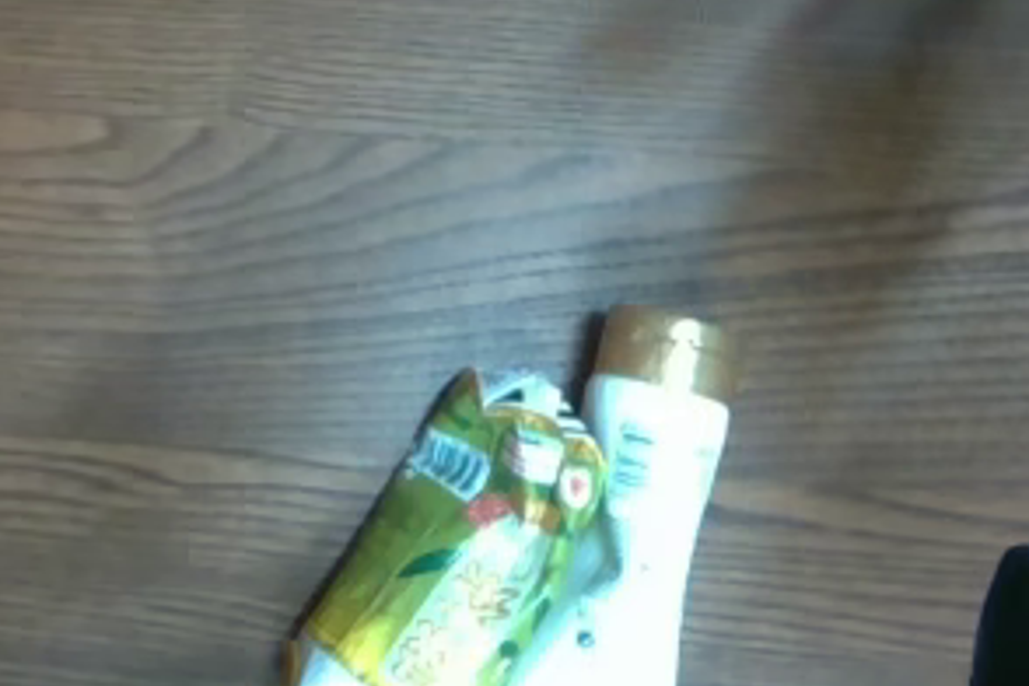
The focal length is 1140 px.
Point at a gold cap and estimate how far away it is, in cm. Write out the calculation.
Pixel: (663, 348)
Endpoints: (604, 335), (737, 366)
Apparent size = sqrt((737 - 604)^2 + (366 - 335)^2) = 137 px
Physical size: about 4.5 cm
Depth = focal length * physical size / apparent size = 1140 * 4.5 / 137 = 37.4 cm
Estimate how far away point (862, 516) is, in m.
0.413
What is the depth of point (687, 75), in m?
0.448
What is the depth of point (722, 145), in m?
0.442
